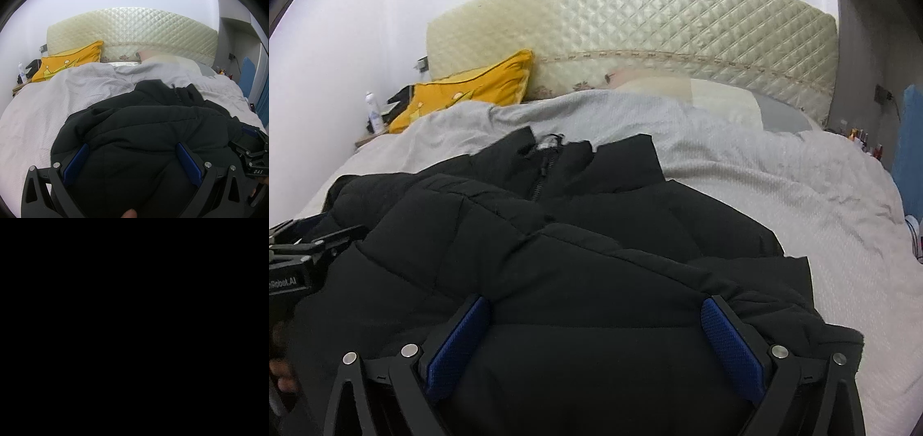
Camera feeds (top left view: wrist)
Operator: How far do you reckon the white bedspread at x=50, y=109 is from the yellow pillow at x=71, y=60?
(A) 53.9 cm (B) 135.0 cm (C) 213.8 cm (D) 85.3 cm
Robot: (A) 53.9 cm
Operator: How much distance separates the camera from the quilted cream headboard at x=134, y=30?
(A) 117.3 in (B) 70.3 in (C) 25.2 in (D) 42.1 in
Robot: (C) 25.2 in
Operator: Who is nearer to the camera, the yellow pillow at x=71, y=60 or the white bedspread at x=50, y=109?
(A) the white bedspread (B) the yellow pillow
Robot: (A) the white bedspread
